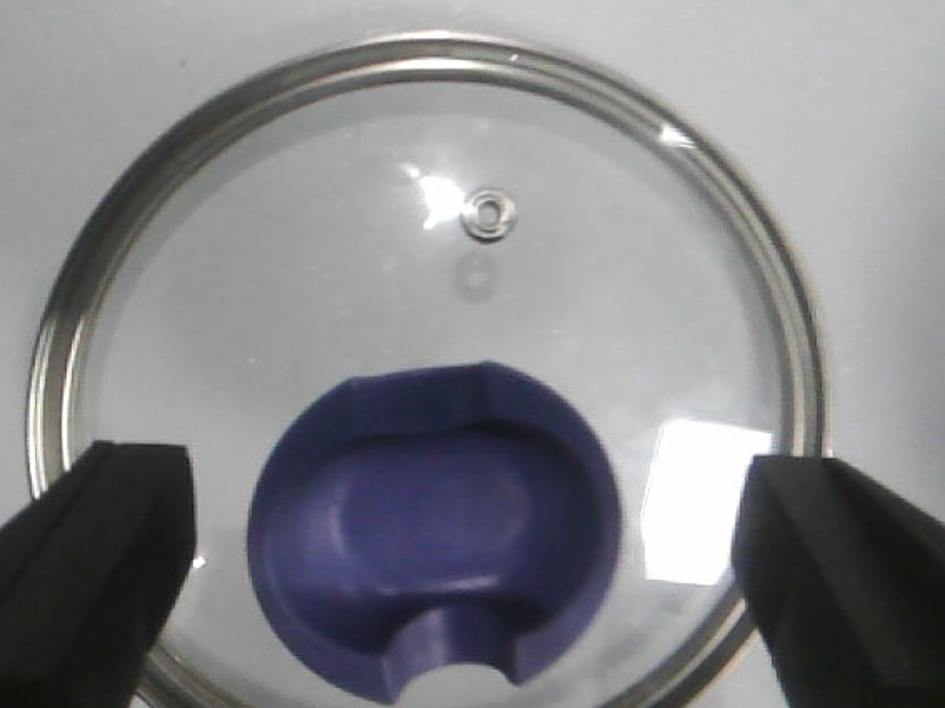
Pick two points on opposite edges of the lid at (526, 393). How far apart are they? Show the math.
Physical size ≈ 17.9 cm
Edges: (29, 393), (824, 393)
Size in the image = 824 - 29 = 795 px
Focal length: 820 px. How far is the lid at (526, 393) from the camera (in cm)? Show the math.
Depth = focal length × physical size / size in the image = 820 × 17.9 / 795 = 18.5 cm
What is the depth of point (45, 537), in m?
0.08
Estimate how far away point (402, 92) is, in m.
0.18
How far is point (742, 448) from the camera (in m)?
0.19
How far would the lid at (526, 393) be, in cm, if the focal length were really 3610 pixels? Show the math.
Depth = focal length × physical size / size in the image = 3610 × 17.9 / 795 = 81.3 cm
